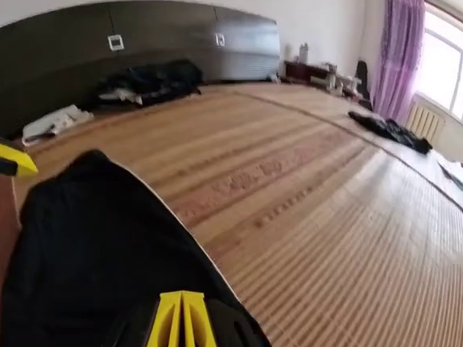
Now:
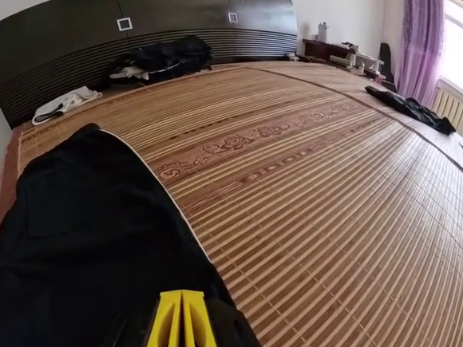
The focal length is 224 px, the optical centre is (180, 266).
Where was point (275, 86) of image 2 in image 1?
[265, 115]
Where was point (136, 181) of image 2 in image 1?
[158, 224]
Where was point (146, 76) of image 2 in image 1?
[139, 99]
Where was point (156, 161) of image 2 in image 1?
[168, 199]
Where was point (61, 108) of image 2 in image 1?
[52, 129]
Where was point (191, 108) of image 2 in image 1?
[191, 139]
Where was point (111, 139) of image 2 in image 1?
[119, 170]
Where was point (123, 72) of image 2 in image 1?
[115, 93]
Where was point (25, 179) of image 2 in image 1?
[30, 210]
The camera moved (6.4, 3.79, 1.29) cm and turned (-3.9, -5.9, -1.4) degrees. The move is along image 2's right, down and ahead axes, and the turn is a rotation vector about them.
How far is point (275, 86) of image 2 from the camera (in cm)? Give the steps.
In image 1: (265, 115)
Lens distortion: too large to triangulate
Depth: about 59.0 cm
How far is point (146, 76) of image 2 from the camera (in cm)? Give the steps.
In image 1: (139, 99)
Lens distortion: too large to triangulate
Depth: about 71.0 cm
